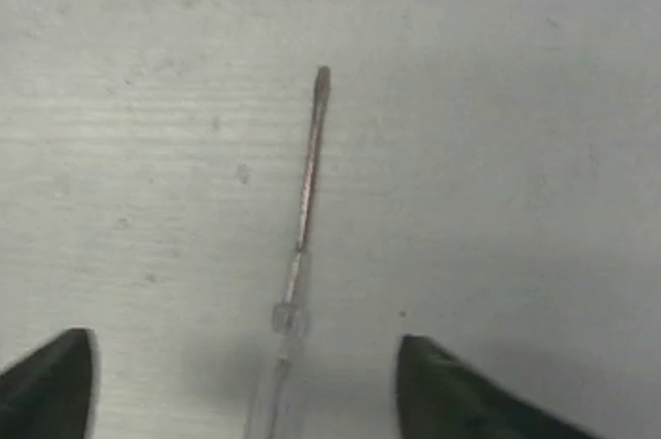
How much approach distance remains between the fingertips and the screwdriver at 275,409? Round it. roughly 2 cm
